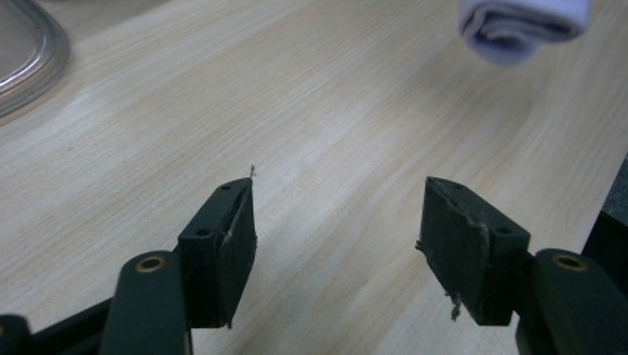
The range from the camera to the spot at (559, 55) is 200 mm.
Comparing how far the spot at (551, 136) and the spot at (449, 37) are from the camera, the nearer is the spot at (551, 136).
From the camera, the spot at (283, 336) is more distant than the spot at (214, 250) by 39 mm.
Compared with the spot at (562, 184), the spot at (600, 53) is farther from the lens by 54 mm.
The segment joining the spot at (283, 336) and the spot at (559, 55) has a length of 229 mm.
As the crow flies, the spot at (449, 37) to the spot at (562, 184) is 106 mm.
